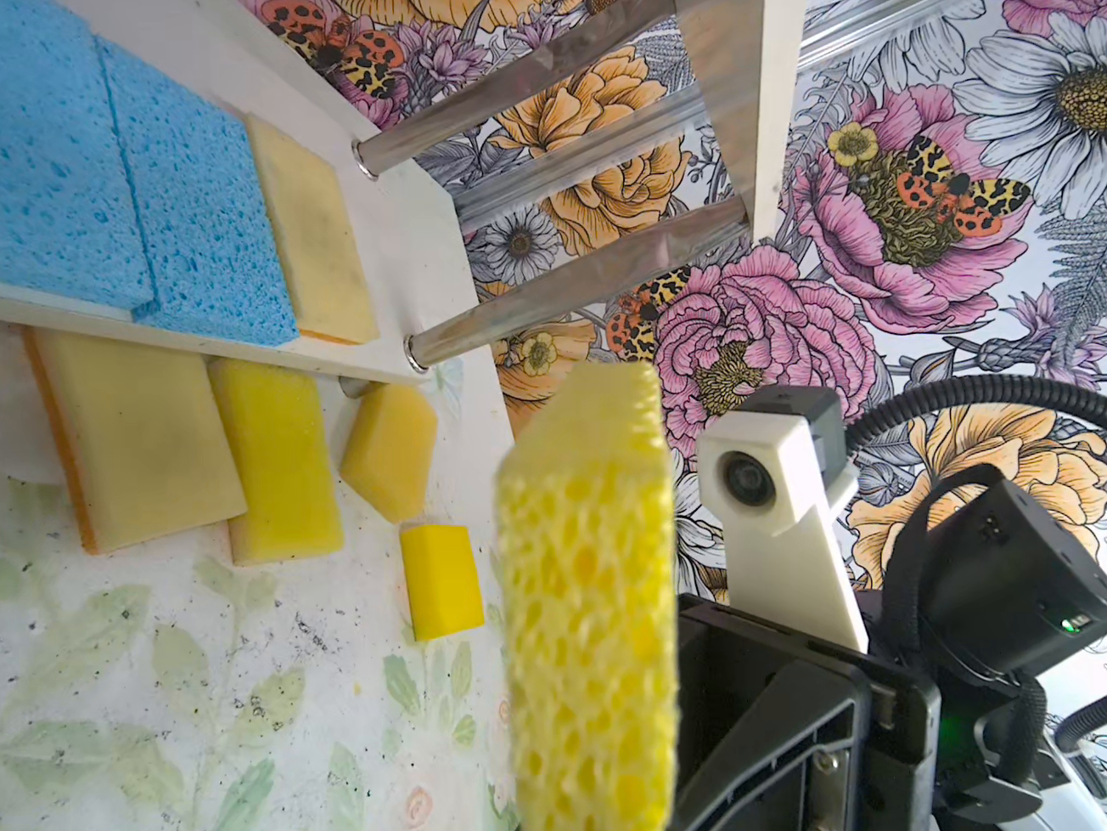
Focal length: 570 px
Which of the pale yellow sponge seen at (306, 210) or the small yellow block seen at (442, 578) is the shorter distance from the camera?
The pale yellow sponge, by the look of it.
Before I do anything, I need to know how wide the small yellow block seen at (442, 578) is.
Best guess: 6 cm.
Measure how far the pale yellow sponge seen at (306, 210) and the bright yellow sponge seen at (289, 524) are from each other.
It's about 18 cm.
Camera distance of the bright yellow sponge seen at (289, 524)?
Depth: 35 cm.
